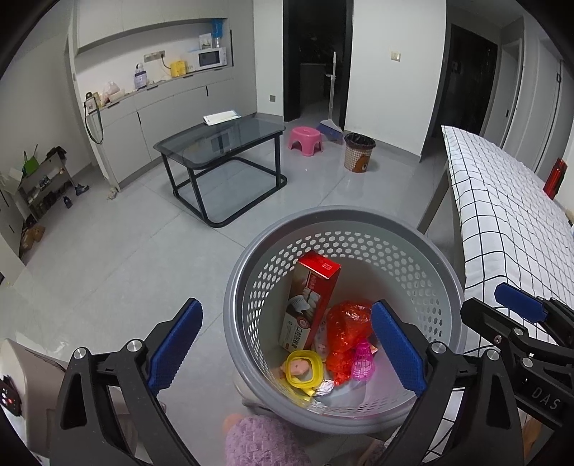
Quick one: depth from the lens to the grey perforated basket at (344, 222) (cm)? The grey perforated basket at (344, 222) sits about 29.4 centimeters away.
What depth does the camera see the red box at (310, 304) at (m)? 0.307 meters, roughly.
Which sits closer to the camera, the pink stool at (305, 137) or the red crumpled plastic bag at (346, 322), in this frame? The red crumpled plastic bag is the nearer one.
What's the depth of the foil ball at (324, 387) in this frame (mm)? The camera is 329 millimeters from the foil ball at (324, 387).
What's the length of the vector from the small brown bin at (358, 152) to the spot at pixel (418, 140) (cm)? About 93.0 centimeters, straight-line.
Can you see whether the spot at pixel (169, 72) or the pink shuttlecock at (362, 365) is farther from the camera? The spot at pixel (169, 72), by depth.
